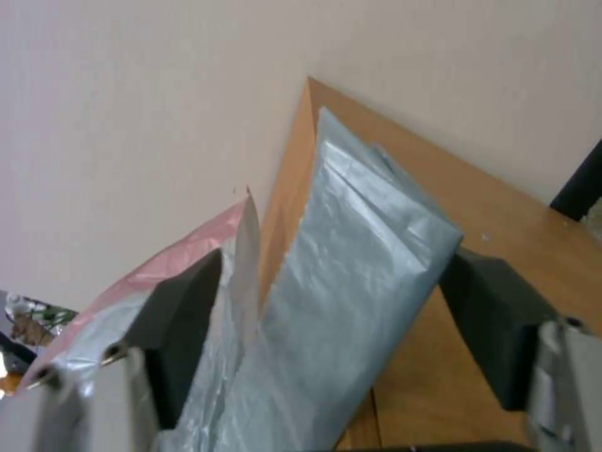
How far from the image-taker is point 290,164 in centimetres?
37.9

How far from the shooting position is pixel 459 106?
43.2cm

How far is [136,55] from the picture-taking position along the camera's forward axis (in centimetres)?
37.1

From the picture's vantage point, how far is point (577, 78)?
1.407 ft

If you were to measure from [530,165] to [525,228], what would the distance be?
181 millimetres

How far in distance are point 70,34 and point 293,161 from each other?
285 mm

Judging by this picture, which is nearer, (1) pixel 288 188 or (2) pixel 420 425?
(2) pixel 420 425

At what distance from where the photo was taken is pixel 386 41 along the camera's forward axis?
15.23 inches

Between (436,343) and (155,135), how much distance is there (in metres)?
0.40

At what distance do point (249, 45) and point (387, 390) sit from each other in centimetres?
34.5

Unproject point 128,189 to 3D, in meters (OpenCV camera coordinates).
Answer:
(-0.254, -0.041, 0.447)

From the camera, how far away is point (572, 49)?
0.41 metres

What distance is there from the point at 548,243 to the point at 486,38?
0.686 ft

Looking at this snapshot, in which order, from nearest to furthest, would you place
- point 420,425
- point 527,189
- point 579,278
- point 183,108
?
point 420,425, point 579,278, point 183,108, point 527,189

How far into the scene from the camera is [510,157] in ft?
1.56

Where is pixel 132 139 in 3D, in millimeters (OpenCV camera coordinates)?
(-230, -89, 415)

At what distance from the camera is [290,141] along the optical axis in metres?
0.41

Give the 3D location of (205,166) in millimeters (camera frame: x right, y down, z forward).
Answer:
(-138, -66, 441)

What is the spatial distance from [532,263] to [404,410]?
0.846ft

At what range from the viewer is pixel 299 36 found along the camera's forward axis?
37.7 cm

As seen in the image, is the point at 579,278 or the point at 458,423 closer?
the point at 458,423

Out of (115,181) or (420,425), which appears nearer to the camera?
(420,425)

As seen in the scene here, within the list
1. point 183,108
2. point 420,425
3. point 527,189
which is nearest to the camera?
point 420,425
